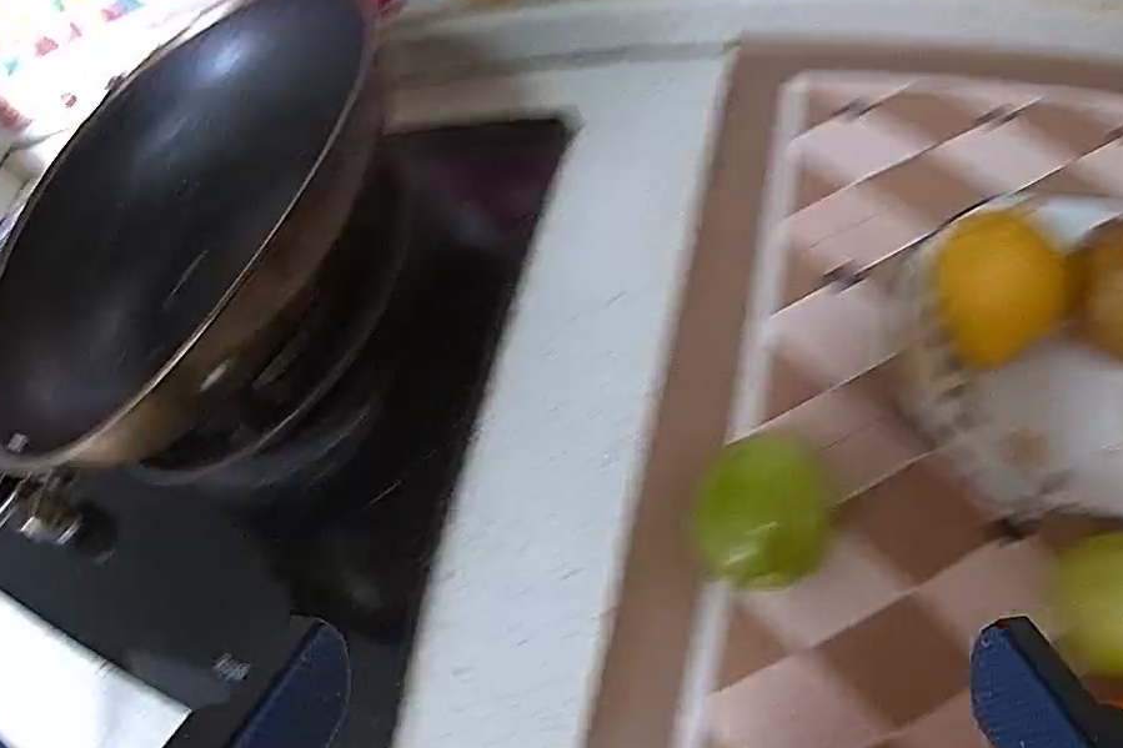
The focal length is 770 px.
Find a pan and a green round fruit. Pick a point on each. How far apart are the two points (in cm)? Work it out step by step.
Pan: at (166, 251), depth ~ 40.4 cm
Green round fruit: at (763, 495), depth ~ 27.8 cm
Gap in the image plane ~ 36.9 cm
Depth gap = 40.4 - 27.8 = 12.6 cm
Straight-line distance = sqrt(gap in the image plane**2 + depth gap**2) = sqrt(36.9**2 + 12.6**2) = 39.0 cm
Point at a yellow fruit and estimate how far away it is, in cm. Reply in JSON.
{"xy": [999, 275], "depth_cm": 27.7}
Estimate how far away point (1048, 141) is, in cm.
37.1
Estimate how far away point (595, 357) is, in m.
0.376
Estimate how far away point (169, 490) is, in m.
0.407
